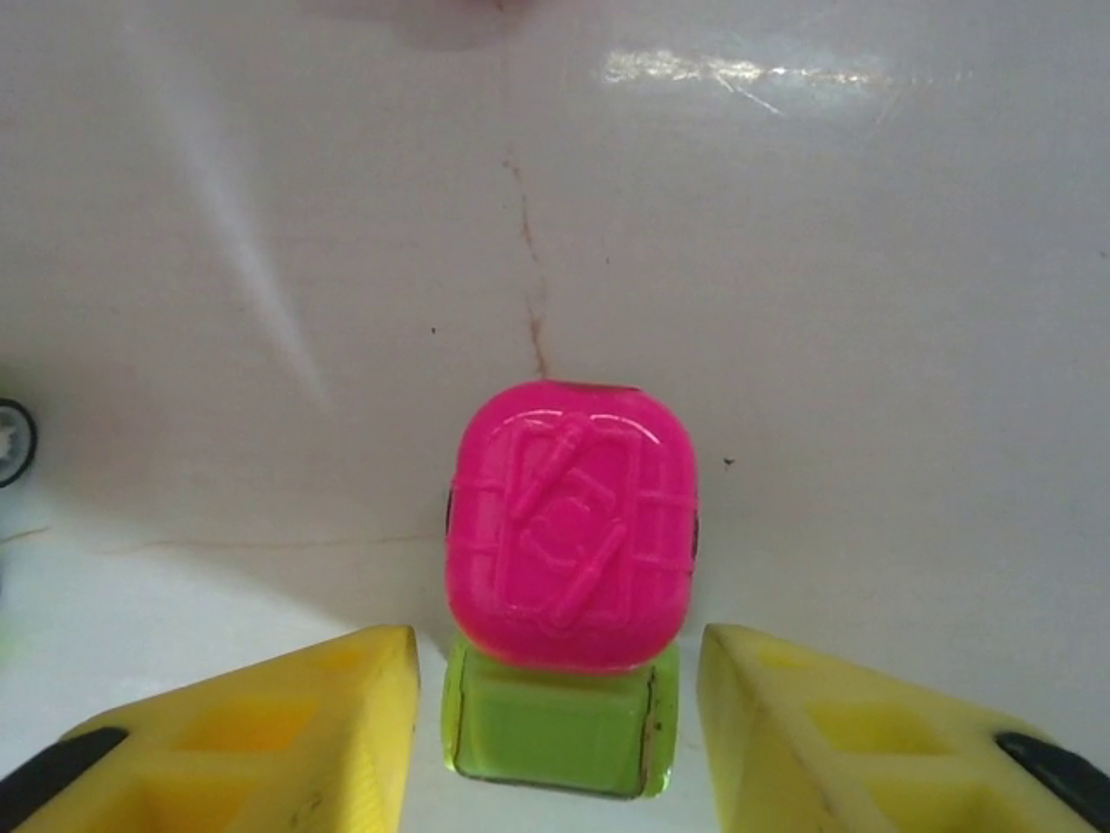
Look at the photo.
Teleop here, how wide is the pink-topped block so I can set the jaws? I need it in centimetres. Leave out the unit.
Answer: 2.6
